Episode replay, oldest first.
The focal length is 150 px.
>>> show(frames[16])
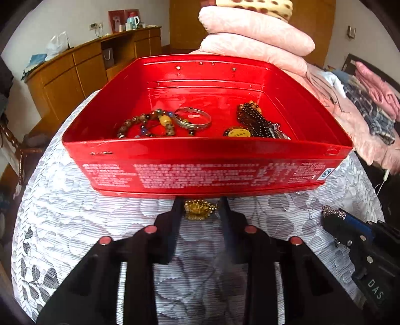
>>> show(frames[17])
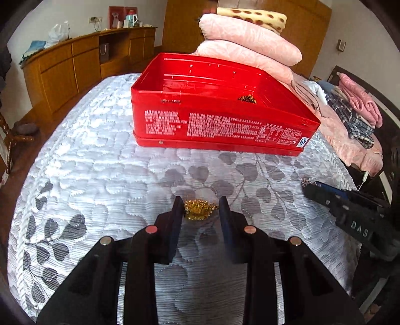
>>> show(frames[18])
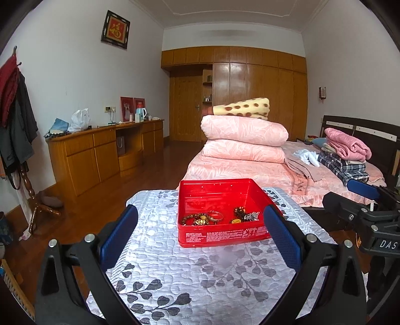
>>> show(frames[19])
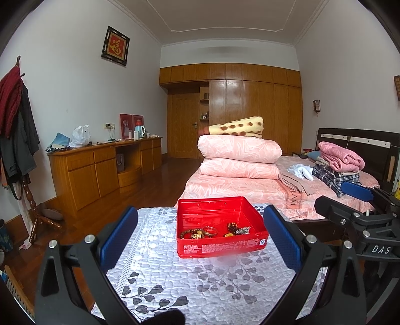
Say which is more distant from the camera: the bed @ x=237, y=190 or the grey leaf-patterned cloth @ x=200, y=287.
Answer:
bed
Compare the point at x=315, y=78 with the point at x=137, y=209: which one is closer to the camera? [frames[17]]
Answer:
point at x=137, y=209
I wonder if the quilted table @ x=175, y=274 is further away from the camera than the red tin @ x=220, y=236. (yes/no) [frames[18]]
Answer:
No
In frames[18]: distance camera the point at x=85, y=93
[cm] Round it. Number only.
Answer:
144
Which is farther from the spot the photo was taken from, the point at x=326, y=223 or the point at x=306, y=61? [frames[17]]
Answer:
point at x=306, y=61
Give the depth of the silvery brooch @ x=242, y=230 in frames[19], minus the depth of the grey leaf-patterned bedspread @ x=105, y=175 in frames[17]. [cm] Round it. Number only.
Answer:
29
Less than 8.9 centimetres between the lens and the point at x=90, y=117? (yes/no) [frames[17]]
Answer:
No
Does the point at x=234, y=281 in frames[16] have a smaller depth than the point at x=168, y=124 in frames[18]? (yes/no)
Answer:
Yes
